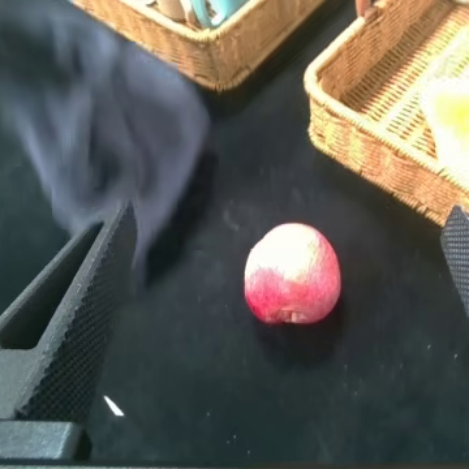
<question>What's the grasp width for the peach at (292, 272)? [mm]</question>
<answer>Close to 66 mm.</answer>
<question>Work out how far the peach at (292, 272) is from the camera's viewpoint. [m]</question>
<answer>0.275 m from the camera.</answer>
